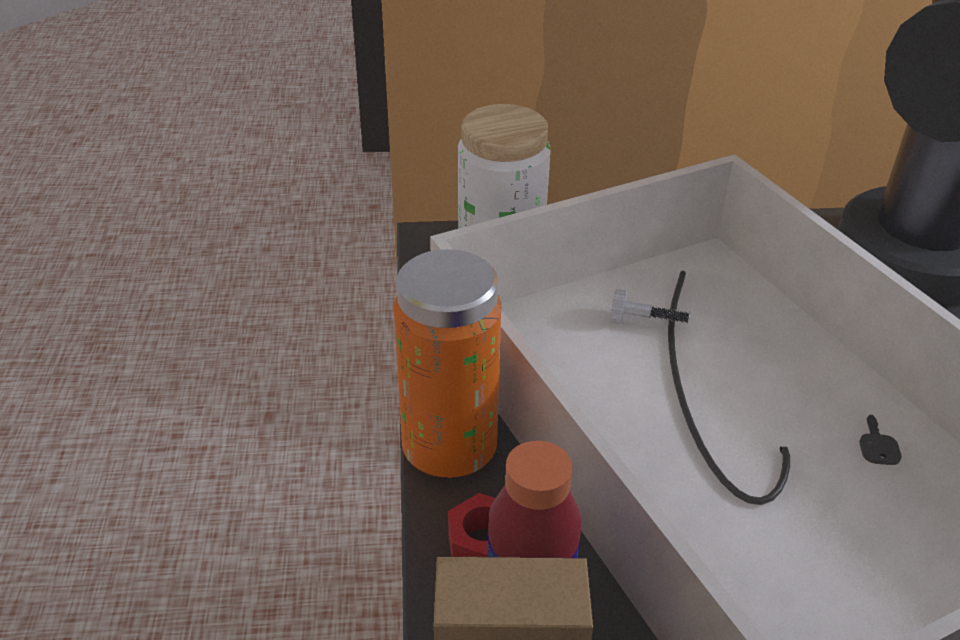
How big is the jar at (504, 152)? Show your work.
True span ≈ 8.3 cm
Opposite edges: (504, 104), (504, 215)
Apparent span = 215 − 104 = 111 px
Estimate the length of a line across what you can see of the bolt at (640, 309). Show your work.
True span ≈ 5.6 cm
Opposite edges: (612, 304), (688, 318)
Apparent span = √((688 − 612)² + (318 − 304)²) = 77 px
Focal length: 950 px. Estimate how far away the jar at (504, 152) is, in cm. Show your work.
Depth = focal length × true span ÷ apparent span = 950 × 8.3 ÷ 111 = 71.0 cm
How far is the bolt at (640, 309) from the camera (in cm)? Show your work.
Depth = focal length × true span ÷ apparent span = 950 × 5.6 ÷ 77 = 69.1 cm
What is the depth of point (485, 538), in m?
0.553
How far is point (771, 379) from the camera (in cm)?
65.4
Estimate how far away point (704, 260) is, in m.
0.759
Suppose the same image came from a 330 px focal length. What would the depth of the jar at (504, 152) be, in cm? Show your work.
Depth = focal length × true span ÷ apparent span = 330 × 8.3 ÷ 111 = 24.7 cm
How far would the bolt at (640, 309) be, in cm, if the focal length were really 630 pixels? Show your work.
Depth = focal length × true span ÷ apparent span = 630 × 5.6 ÷ 77 = 45.8 cm
